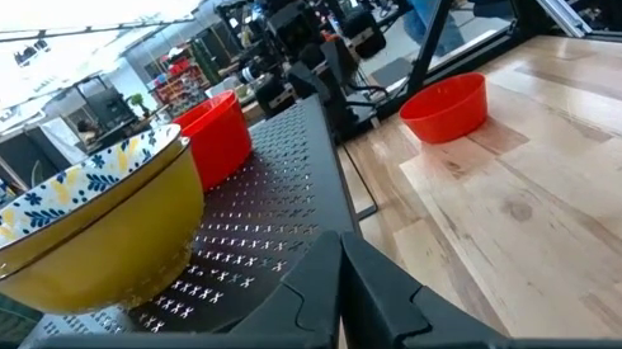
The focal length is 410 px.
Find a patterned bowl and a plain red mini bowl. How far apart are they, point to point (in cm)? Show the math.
Patterned bowl: at (15, 225), depth: about 24.3 cm
Plain red mini bowl: at (444, 113), depth: about 51.8 cm
Difference in the image plane: about 36.5 cm
Depth difference = 51.8 - 24.3 = 27.5 cm
Total distance = sqrt(difference in the image plane^2 + depth difference^2) = sqrt(36.5^2 + 27.5^2) = 45.7 cm
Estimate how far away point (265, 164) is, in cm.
32.5
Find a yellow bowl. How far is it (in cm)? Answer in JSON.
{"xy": [111, 267], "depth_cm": 19.6}
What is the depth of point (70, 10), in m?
4.558
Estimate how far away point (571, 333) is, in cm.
25.1
